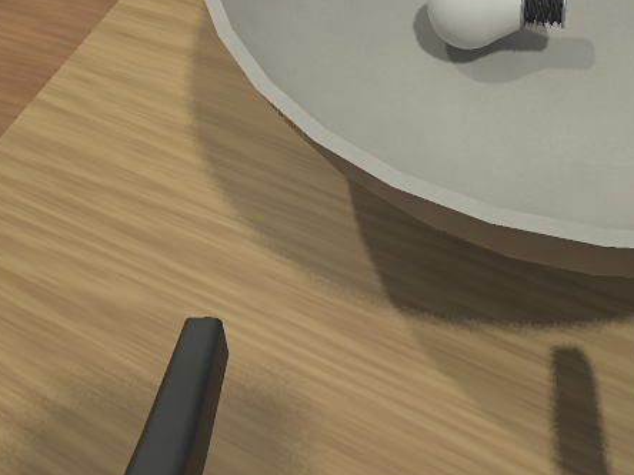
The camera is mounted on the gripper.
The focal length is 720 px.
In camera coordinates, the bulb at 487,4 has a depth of 18.7 cm.
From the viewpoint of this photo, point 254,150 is 21.6 cm away.
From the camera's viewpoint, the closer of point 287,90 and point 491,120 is point 287,90.
